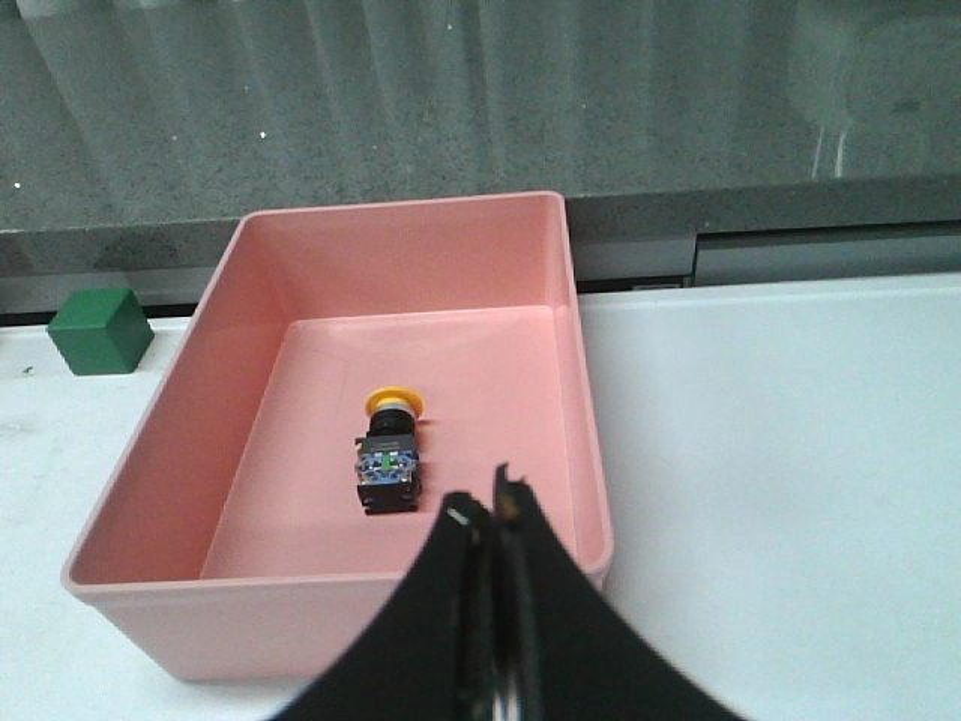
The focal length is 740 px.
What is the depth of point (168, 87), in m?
0.802
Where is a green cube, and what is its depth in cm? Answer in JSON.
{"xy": [101, 334], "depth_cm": 55.8}
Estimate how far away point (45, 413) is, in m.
0.560
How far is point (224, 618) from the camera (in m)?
0.334
